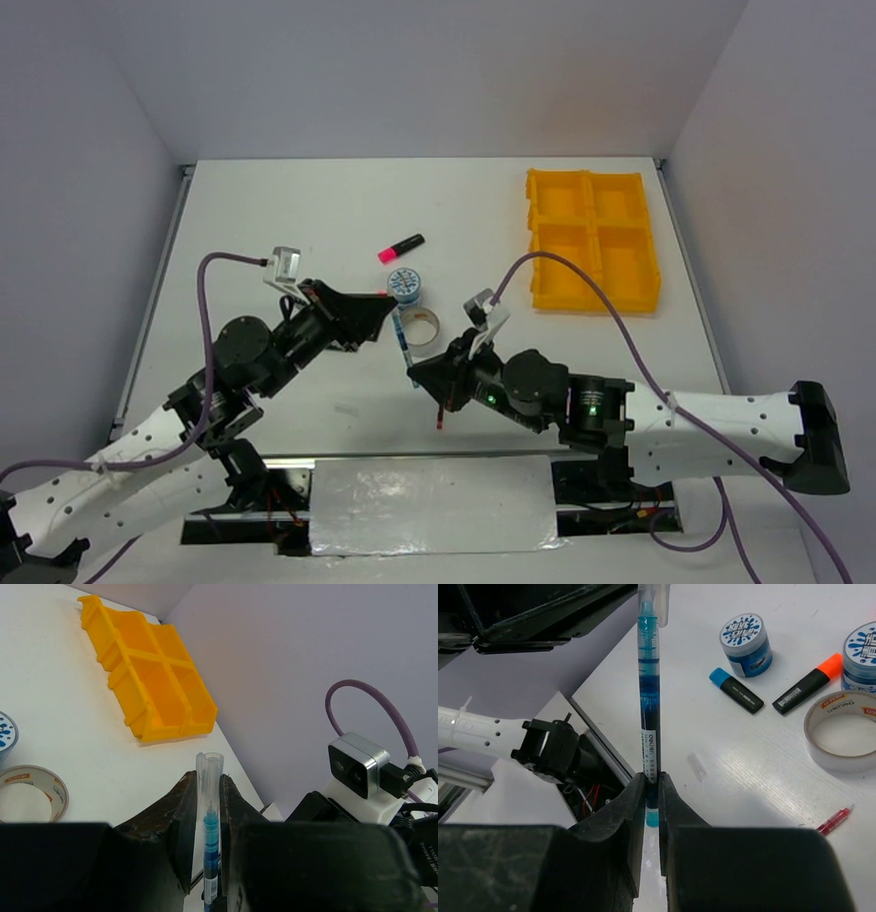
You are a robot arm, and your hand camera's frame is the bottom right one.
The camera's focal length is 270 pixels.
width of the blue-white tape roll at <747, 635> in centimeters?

6.1 centimeters

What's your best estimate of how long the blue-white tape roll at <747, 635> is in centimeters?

9.2 centimeters

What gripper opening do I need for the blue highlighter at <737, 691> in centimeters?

2.6 centimeters

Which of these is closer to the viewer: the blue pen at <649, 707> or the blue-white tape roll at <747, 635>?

The blue pen

